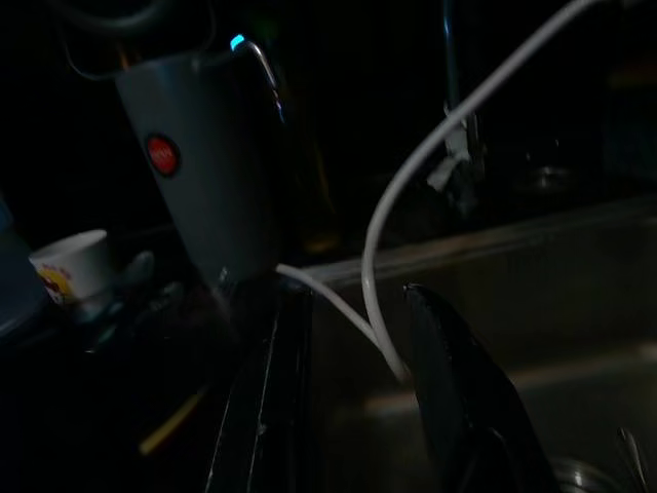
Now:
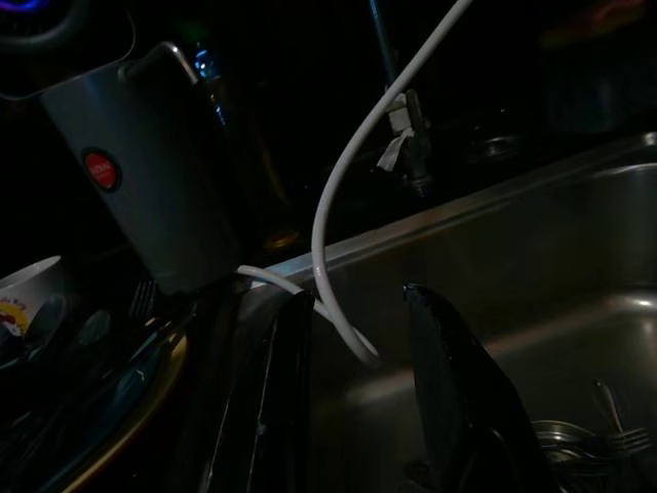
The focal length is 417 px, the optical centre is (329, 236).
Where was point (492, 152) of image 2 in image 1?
[542, 184]
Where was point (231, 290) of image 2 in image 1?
[269, 288]
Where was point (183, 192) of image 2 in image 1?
[236, 186]
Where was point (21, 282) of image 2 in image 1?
[68, 253]
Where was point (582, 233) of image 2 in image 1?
[625, 278]
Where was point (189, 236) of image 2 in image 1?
[235, 230]
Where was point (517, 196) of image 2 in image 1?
[564, 232]
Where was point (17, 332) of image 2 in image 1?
[60, 300]
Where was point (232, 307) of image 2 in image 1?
[267, 304]
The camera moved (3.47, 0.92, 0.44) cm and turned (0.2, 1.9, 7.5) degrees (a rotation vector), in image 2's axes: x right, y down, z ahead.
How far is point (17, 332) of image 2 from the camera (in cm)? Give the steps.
Same point in image 1: (60, 300)
Lens distortion: small
Corrected for the turn = (60, 300) rotated by (-0.2, -1.9, -7.5) degrees = (51, 339)
Disparity in x = 51 - 17 = 34 px
Pixels from centre = 51 - 329 = -278 px
Depth = (focal length * move right - pixels from centre * move ahead) / disparity = (417 * 3.47 - (-278) * 0.44) / 34 = (1446.99 - (-122.32)) / 34 = 1569.31 / 34 = 46.2 cm
